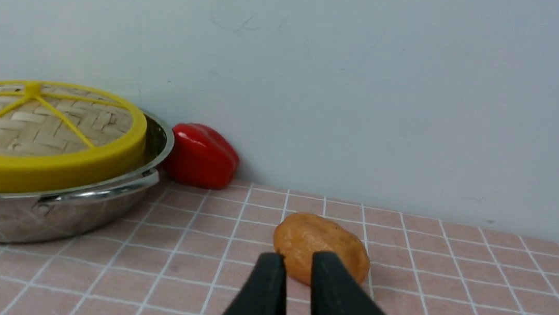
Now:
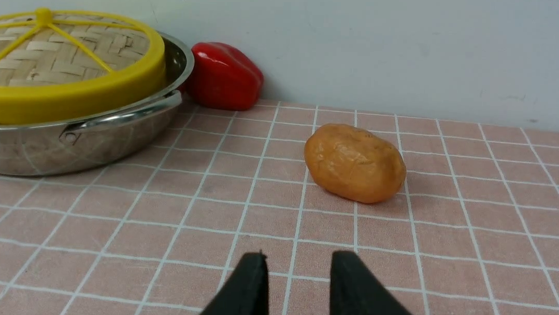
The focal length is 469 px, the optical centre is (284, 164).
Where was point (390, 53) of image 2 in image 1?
[359, 148]
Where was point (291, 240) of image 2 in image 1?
out of view
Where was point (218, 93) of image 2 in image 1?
[194, 172]
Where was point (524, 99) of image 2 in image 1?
[481, 200]
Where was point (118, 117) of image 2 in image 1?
[94, 193]
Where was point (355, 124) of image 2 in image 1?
[324, 213]
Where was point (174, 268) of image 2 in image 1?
out of view
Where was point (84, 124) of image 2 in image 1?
[59, 198]
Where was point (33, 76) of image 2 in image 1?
[14, 145]
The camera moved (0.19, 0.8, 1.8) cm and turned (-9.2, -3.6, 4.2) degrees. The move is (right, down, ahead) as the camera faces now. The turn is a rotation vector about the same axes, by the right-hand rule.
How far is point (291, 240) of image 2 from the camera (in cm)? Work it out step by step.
In image 1: out of view, so can't triangulate
Estimated depth ≈ 37.5 cm
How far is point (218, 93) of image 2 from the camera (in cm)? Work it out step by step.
In image 1: (194, 172)
Lens distortion: small
Corrected for the turn = (194, 172) rotated by (9.2, 3.6, -4.2) degrees = (222, 102)
Parallax in y = 102 − 93 = 9 px, too small to triangulate
Estimated depth ≈ 55.3 cm
